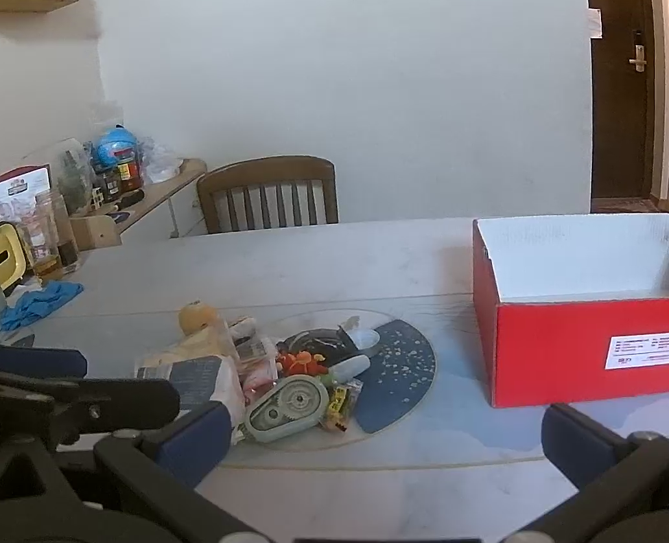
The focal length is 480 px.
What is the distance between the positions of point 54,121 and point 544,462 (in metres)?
1.480

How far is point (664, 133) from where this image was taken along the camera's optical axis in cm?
250.9

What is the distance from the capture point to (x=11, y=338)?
658 mm

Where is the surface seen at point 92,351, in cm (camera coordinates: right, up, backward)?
(-33.2, -10.4, -59.2)

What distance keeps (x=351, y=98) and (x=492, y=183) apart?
1.696 feet

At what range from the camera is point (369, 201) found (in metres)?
1.529

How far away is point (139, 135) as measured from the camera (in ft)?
5.005

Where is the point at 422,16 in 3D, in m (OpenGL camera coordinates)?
(0.242, 0.759, -1.272)

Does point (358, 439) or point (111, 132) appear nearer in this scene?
point (358, 439)

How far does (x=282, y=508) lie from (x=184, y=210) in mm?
1174

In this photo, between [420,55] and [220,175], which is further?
[220,175]

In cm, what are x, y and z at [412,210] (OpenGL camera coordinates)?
(24.7, 19.7, -152.3)

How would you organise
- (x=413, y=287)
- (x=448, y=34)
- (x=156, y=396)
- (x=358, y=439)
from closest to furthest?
(x=156, y=396) < (x=358, y=439) < (x=413, y=287) < (x=448, y=34)

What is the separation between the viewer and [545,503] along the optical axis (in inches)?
11.44

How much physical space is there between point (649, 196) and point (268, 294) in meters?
3.156

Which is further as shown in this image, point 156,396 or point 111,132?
point 111,132

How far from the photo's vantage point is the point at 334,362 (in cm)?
47.7

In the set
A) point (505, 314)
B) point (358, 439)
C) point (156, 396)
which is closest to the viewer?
point (156, 396)

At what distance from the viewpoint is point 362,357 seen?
0.470m

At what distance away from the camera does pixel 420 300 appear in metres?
0.590

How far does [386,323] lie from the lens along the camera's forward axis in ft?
1.817

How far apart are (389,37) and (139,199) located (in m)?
0.850

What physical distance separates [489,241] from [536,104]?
1.036 metres
